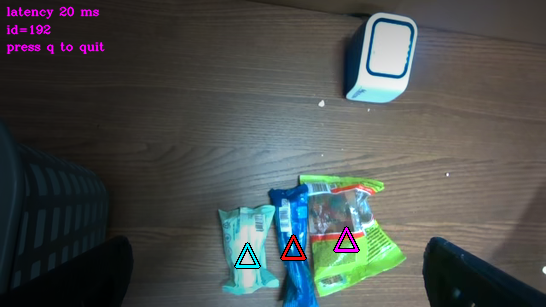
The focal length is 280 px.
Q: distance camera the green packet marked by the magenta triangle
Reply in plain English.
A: The green packet marked by the magenta triangle is at a depth of 41.6 cm.
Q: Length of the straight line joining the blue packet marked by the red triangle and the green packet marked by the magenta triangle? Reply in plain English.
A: The straight-line distance between the blue packet marked by the red triangle and the green packet marked by the magenta triangle is 8.2 cm.
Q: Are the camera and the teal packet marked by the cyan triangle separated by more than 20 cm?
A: Yes
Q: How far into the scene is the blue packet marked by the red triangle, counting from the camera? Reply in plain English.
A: From the viewpoint of this photo, the blue packet marked by the red triangle is 41.0 cm away.
